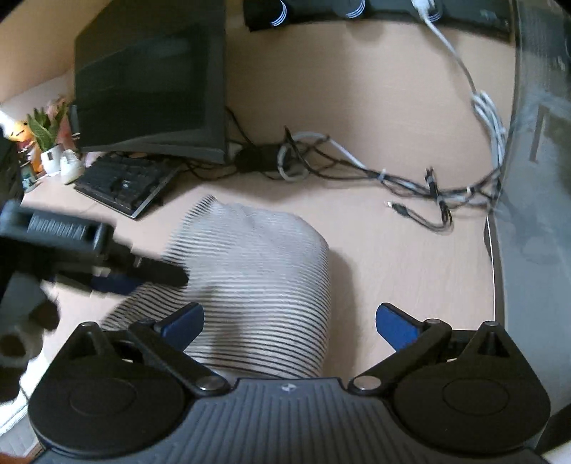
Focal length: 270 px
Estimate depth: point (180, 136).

343 mm.

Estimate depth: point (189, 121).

319 mm.

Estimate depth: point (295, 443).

41 mm.

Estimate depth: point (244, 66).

445 mm.

